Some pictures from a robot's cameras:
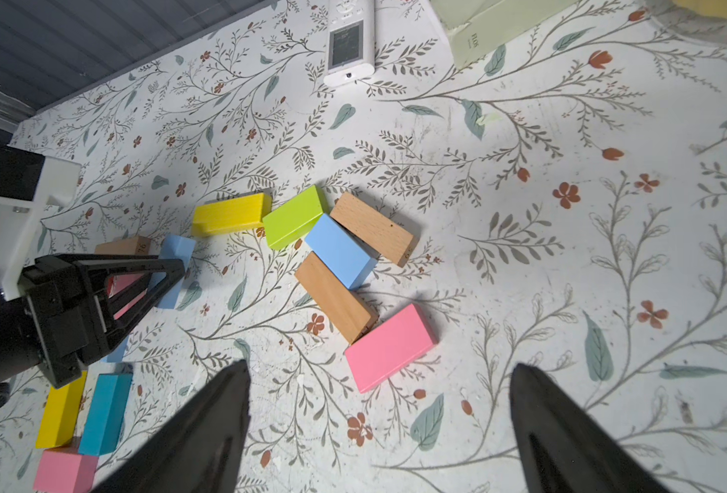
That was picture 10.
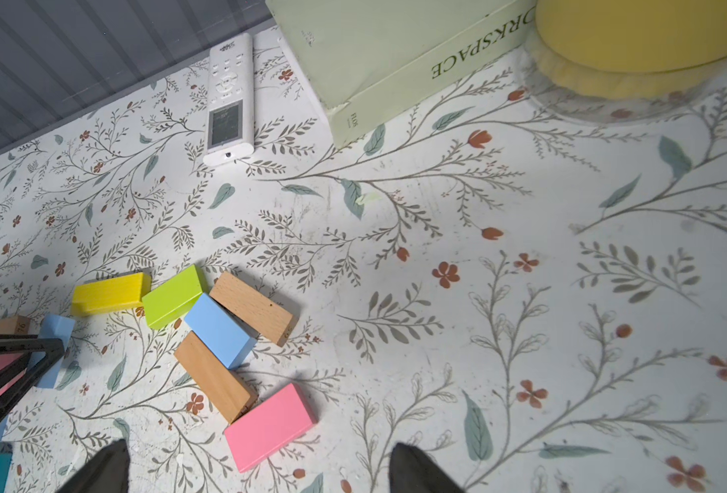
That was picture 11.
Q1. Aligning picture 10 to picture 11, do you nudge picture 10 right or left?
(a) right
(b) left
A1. b

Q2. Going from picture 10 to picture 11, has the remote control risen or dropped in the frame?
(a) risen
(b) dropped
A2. b

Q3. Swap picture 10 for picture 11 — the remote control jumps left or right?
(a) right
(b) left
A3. b

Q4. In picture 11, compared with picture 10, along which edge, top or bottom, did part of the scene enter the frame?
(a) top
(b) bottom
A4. a

